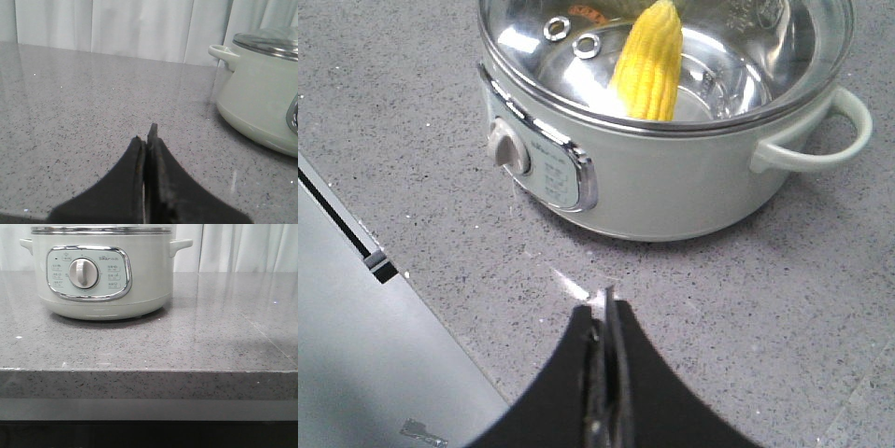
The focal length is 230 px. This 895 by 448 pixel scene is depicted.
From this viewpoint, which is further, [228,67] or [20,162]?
[228,67]

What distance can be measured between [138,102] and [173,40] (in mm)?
385

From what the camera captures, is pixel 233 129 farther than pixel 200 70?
No

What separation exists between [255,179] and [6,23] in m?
0.838

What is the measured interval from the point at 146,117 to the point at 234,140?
0.142 metres

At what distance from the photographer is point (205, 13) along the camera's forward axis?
704mm

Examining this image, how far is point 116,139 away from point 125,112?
8.8 cm

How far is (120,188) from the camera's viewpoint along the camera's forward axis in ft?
0.228

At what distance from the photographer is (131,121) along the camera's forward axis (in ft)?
1.191

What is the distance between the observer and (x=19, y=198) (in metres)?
0.209

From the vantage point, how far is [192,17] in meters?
0.709

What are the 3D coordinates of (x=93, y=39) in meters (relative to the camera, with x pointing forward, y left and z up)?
(0.760, 0.187, 0.206)

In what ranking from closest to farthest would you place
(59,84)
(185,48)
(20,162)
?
(20,162) < (59,84) < (185,48)

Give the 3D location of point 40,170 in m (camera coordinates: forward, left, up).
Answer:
(0.245, 0.116, -0.073)

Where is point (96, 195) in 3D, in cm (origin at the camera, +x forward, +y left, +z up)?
(6.5, 1.5, -2.6)

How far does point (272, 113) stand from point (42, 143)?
291mm

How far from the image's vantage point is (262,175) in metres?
0.273

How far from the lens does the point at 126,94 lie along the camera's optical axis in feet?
1.523

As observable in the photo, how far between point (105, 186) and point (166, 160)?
31 millimetres

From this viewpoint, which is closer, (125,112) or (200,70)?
(125,112)

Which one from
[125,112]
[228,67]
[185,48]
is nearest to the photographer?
[228,67]

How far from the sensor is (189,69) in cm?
70.1

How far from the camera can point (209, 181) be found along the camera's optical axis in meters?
0.253
